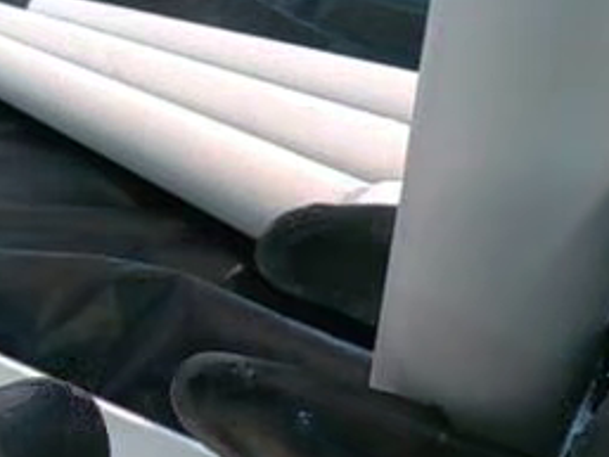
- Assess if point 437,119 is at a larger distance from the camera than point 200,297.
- no
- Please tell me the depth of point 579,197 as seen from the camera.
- 13cm from the camera.
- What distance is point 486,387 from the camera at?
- Approximately 14cm.
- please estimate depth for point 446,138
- About 13cm from the camera.
